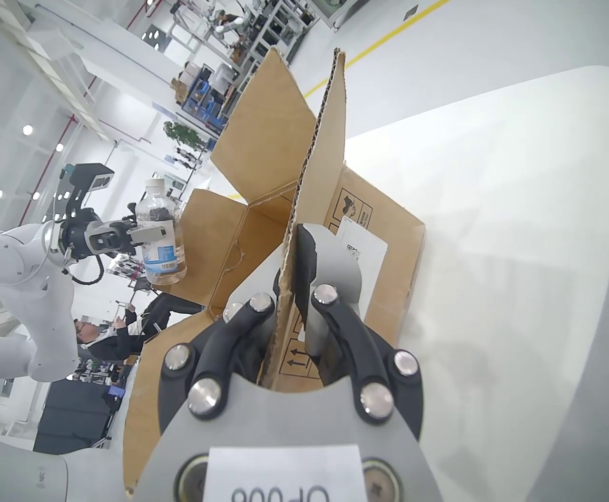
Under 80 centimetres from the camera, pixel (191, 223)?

yep

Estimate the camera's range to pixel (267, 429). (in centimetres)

Approximately 5.3 centimetres.

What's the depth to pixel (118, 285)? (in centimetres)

It's about 453.0 centimetres away.

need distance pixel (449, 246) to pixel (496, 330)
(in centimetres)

It's about 11.0 centimetres.

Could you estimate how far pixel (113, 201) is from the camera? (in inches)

Close to 194.2 inches.

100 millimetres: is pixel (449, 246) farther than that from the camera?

yep

